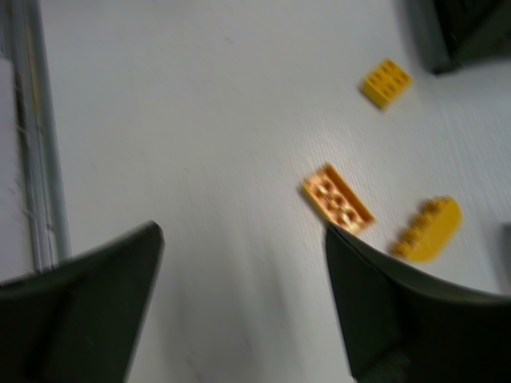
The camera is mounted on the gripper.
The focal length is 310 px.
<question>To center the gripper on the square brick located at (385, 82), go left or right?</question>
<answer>Right.</answer>
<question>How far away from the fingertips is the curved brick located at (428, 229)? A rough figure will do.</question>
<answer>Roughly 178 mm.</answer>
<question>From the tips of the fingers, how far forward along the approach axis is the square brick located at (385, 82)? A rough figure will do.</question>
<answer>Roughly 181 mm.</answer>
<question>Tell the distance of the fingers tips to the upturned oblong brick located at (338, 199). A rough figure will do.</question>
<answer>Roughly 151 mm.</answer>
